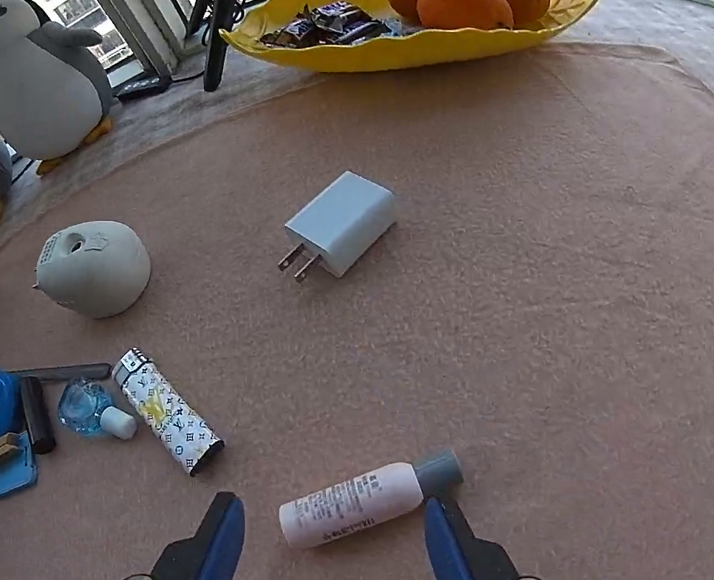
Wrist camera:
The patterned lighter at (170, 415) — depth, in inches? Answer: Approx. 7.2 in
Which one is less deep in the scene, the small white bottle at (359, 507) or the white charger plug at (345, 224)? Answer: The small white bottle
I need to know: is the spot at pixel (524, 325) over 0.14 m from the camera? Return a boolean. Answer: True
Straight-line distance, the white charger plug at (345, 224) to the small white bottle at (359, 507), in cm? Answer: Approx. 12.4 cm
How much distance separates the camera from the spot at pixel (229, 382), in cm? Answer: Approx. 19.7 cm
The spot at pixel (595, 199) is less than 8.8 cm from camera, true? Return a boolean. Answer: False
